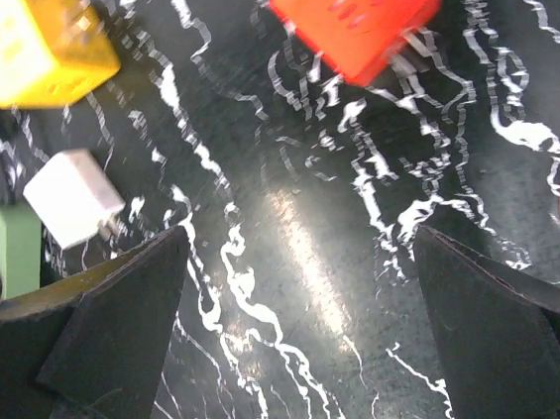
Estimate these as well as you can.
If the picture stays fixed, which way must the frame move to put the yellow block @ (49, 54) in the centre, left or right?
left
In which direction, right or left, would the green power strip travel across the frame if it were brought toward the middle?
right
Would the green power strip survive a crop that discards everything to the right of the gripper?
yes
